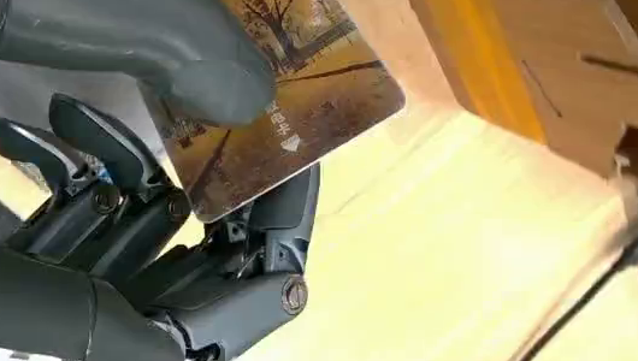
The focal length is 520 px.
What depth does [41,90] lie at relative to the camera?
0.600 ft

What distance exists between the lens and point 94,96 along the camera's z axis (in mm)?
192

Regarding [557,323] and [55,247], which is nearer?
[55,247]

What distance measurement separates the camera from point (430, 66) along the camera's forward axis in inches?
10.24

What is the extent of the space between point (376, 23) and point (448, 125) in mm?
71

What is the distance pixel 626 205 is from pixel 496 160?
134 millimetres

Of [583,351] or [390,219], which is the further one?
[583,351]

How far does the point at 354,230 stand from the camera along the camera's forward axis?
0.28 meters

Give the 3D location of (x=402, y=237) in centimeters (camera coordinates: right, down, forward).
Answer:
(4.5, 3.2, 29.6)

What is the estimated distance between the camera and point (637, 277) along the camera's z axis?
0.42 metres

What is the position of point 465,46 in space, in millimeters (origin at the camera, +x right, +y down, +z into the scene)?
(61, -57, 228)

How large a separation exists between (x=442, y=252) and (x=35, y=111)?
0.758 ft

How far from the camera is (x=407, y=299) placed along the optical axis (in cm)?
31.9

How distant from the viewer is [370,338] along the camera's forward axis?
31.8cm

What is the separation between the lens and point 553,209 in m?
0.34

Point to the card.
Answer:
(269,67)

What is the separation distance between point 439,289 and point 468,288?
0.02 metres
